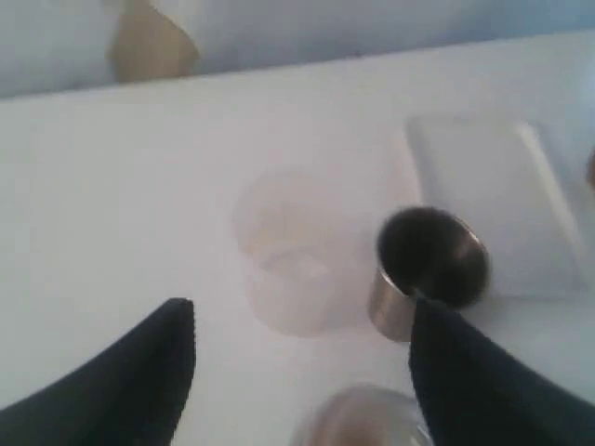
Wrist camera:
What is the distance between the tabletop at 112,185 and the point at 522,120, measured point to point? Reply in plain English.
About 54.5 cm, straight-line.
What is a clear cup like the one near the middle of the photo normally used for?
It is normally used for holding drinks.
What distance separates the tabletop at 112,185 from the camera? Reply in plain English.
The tabletop at 112,185 sits about 53.8 cm away.
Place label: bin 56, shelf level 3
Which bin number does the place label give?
Bin 56
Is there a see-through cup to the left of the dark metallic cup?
Yes, there is.
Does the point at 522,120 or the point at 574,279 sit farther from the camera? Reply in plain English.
The point at 522,120, it's more distant.
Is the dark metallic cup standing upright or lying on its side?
Upright
